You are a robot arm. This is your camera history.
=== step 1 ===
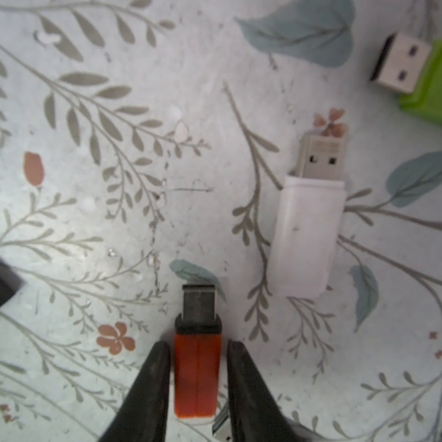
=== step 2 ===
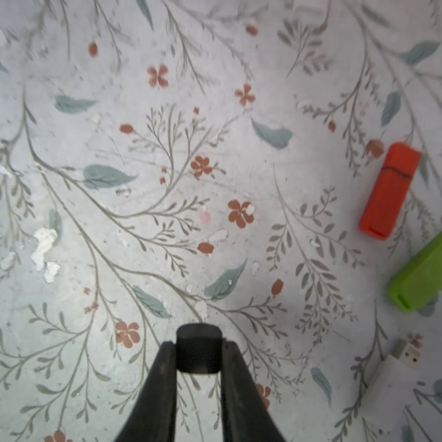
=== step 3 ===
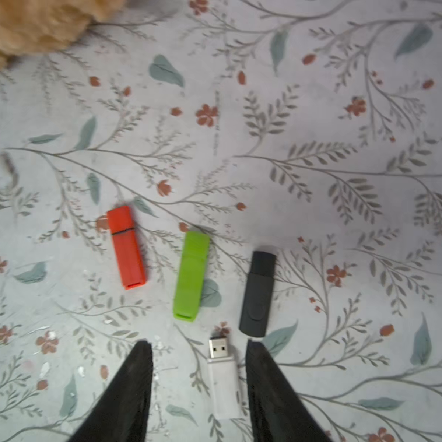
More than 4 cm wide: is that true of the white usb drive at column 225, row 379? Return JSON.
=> {"answer": false}
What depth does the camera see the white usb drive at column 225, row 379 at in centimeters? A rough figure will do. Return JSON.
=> {"answer_cm": 17}
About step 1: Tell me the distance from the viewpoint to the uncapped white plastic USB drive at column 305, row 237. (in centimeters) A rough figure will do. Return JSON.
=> {"answer_cm": 8}
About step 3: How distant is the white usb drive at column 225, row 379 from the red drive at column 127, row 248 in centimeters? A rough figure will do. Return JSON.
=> {"answer_cm": 11}
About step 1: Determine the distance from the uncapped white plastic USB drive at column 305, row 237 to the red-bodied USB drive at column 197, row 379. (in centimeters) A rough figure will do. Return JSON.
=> {"answer_cm": 6}
